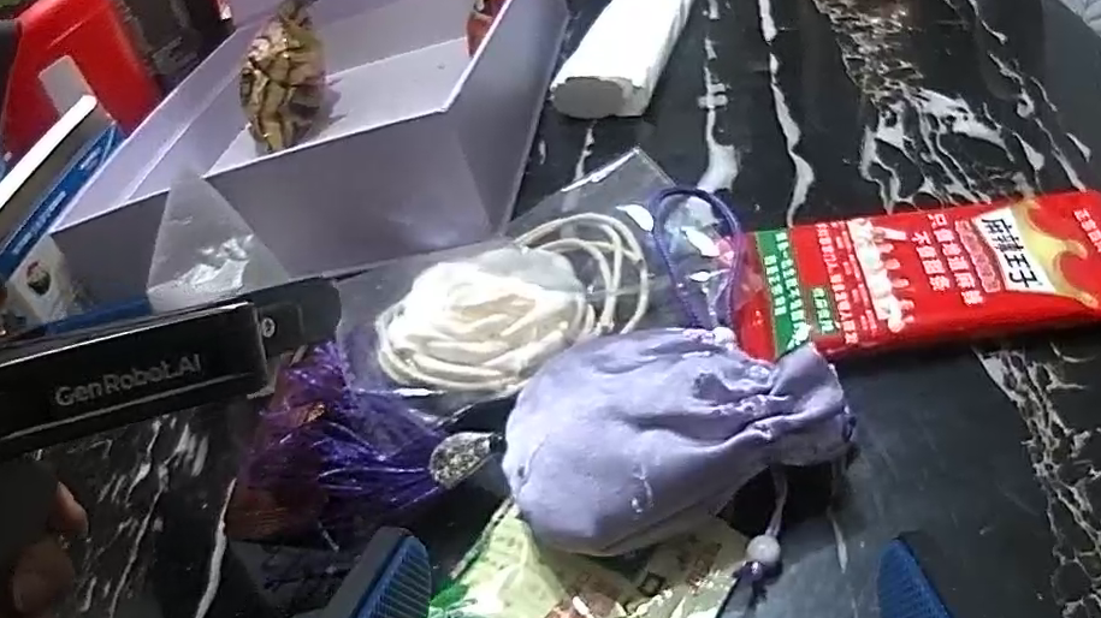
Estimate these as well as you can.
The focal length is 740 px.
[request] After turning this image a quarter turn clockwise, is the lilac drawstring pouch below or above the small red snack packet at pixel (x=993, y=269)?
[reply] Above
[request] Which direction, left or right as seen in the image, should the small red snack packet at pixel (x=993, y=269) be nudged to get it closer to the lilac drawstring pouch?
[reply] Left
